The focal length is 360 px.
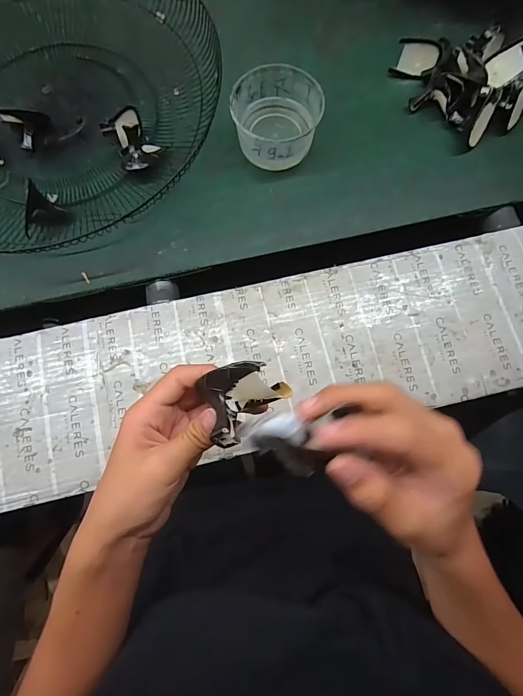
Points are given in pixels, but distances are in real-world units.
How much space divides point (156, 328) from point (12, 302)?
7.90 inches

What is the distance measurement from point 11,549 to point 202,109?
69.7 centimetres

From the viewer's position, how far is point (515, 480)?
500 mm

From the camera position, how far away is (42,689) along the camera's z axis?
26.4 centimetres

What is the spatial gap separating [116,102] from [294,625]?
669mm

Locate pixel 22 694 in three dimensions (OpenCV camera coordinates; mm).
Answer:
(-183, 266, 275)

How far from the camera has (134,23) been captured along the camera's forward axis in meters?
0.55

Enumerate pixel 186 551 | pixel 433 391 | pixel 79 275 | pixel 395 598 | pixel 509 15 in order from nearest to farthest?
1. pixel 395 598
2. pixel 186 551
3. pixel 433 391
4. pixel 79 275
5. pixel 509 15

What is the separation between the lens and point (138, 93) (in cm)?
52.9

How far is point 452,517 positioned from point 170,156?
0.52m

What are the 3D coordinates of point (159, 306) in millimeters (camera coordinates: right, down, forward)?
(-127, -51, 445)

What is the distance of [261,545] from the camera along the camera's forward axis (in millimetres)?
361

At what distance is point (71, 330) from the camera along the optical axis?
1.431 feet

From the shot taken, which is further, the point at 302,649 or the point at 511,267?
the point at 511,267

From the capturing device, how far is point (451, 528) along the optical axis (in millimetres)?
203

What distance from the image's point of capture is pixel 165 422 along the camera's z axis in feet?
0.86

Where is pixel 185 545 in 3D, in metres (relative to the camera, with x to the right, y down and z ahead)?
(-0.081, 0.211, 0.381)

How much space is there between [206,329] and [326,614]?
30.4cm

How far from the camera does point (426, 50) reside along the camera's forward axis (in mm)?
522

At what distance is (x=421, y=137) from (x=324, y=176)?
16.0 centimetres

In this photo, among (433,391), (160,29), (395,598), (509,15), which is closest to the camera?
(395,598)

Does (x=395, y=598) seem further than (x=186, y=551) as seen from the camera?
No
